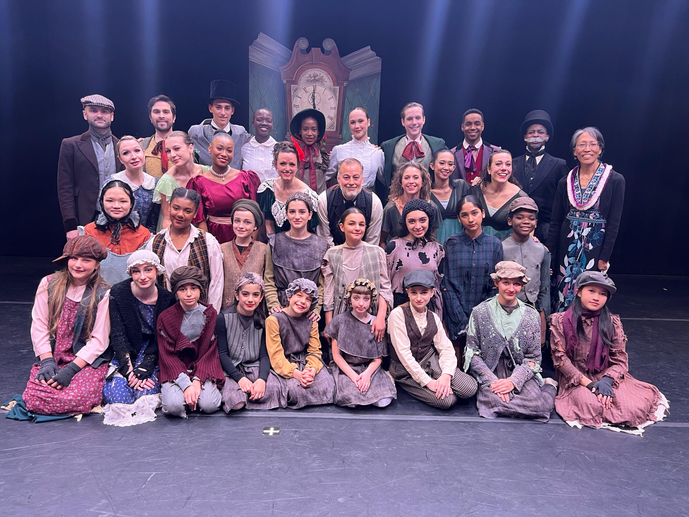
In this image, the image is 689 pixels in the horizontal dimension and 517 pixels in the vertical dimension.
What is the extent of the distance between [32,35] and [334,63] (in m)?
3.55

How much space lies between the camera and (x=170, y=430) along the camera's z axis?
268 cm

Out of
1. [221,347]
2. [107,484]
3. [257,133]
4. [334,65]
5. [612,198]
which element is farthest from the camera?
[334,65]

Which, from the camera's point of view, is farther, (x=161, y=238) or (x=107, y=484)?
(x=161, y=238)

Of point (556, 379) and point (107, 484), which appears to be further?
point (556, 379)

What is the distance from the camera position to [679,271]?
6.88 metres

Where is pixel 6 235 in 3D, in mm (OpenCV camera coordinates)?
(-4400, -299, 6738)

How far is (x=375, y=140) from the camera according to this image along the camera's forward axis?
612cm

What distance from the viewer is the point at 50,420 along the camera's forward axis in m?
2.76

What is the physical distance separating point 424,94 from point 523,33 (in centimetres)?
132

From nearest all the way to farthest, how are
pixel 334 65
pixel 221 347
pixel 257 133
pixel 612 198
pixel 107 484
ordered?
pixel 107 484
pixel 221 347
pixel 612 198
pixel 257 133
pixel 334 65

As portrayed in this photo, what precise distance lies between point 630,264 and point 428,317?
489 centimetres

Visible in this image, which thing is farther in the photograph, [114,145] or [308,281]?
[114,145]

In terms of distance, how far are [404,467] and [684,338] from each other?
3288 mm

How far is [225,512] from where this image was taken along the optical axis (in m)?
2.04

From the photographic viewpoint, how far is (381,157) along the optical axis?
14.3 ft

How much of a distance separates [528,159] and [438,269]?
4.85 ft

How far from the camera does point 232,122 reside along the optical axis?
19.8 ft

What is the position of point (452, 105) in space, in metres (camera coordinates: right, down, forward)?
(1.29, -1.83, 6.20)

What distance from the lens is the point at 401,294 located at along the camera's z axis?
11.6 ft

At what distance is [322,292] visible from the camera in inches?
137

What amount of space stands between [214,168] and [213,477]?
219 centimetres

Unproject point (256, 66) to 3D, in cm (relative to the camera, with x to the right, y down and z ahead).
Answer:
(-100, -219, 592)
